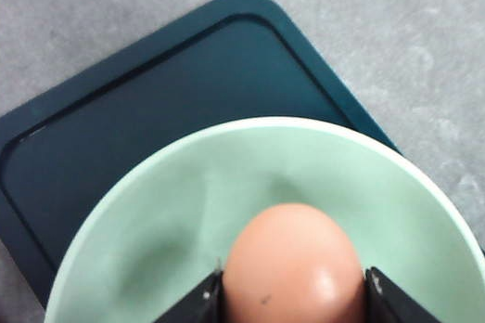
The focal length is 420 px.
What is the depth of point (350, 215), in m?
0.17
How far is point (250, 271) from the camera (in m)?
0.11
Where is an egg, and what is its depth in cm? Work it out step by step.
Position in the image: (294, 306)
Endpoints: (225, 306), (363, 302)
Span in pixels = sqrt((363 - 225)**2 + (306 - 302)**2) = 138 px
Actual span ~ 3.7 cm
Depth = focal length * actual span / span in pixels = 420 * 3.7 / 138 = 11.3 cm
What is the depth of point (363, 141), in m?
0.14
